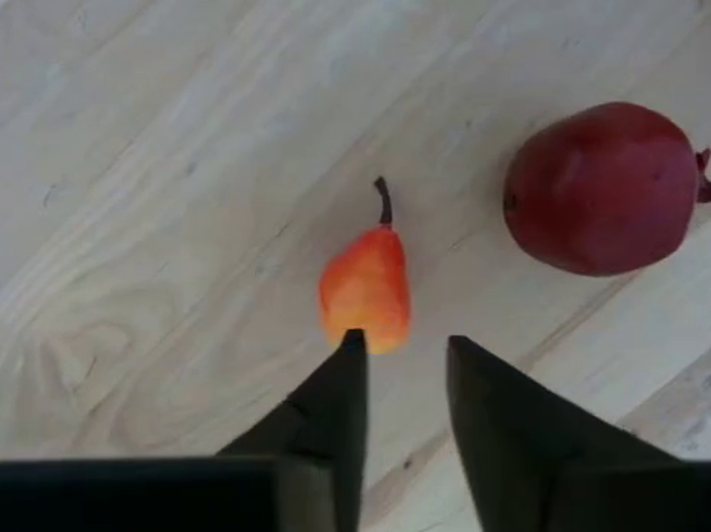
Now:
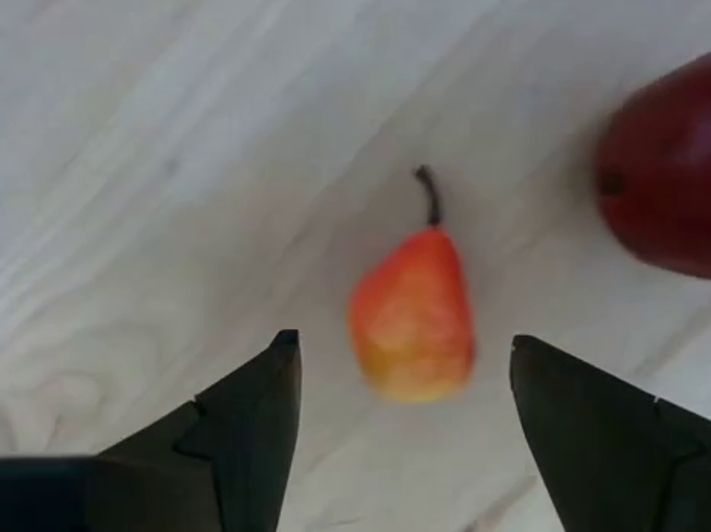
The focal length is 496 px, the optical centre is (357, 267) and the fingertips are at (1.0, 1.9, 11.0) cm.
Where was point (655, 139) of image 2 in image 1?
[537, 173]
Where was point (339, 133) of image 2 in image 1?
[317, 149]
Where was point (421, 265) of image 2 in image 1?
[374, 254]
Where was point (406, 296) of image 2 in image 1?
[362, 276]
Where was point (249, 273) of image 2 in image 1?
[244, 253]
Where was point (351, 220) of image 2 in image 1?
[324, 215]
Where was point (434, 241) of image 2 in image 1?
[384, 237]
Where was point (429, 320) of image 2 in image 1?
[378, 295]
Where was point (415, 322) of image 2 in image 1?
[368, 296]
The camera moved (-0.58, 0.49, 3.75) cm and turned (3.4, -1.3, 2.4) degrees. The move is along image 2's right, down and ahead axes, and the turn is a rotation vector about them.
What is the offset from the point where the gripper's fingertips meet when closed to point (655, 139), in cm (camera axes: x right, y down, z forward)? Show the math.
Match in image 1: (537, 173)
Lens distortion: small
Corrected for the turn = (537, 173) rotated by (-3.4, 1.3, -2.4) degrees = (544, 195)
Parallax in x = 544 - 655 = -111 px
Pixels from centre = 544 - 357 = 187 px
Depth = (focal length * move right - pixels from centre * move ahead) / parallax = (496 * (-0.58) - 187 * 3.75) / (-111) = (-287.68 - 701.25) / (-111) = -988.93 / (-111) = 8.9 cm
Right of the camera = (x - centre x) * depth / focal length = (655 - 357) * 8.9 / 496 = 5.3 cm
Down from the camera = (y - centre y) * depth / focal length = (139 - 267) * 8.9 / 496 = -2.3 cm
From the fingertips = (right, down, depth) - fingertips = (5.3, -2.3, 8.9) - (1.0, 1.9, 11.0) = (4.3, -4.2, -2.1) cm
Between the fingers? no
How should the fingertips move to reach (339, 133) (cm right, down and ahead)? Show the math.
Match in image 1: (317, 149)
Lens distortion: small
Corrected for the turn = (317, 149) rotated by (-3.4, 1.3, -2.4) degrees = (324, 181)
Parallax in y = 181 - 133 = 48 px
Pixels from centre = 181 - 267 = -86 px
Depth = (focal length * move down - pixels from centre * move ahead) / parallax = (496 * 0.49 - (-86) * 3.75) / 48 = (243.04 - (-322.5)) / 48 = 565.54 / 48 = 11.8 cm
Right of the camera = (x - centre x) * depth / focal length = (339 - 357) * 11.8 / 496 = -0.4 cm
Down from the camera = (y - centre y) * depth / focal length = (133 - 267) * 11.8 / 496 = -3.2 cm
From the fingertips = (right, down, depth) - fingertips = (-0.4, -3.2, 11.8) - (1.0, 1.9, 11.0) = (-1.4, -5.1, 0.8) cm
Between the fingers? no
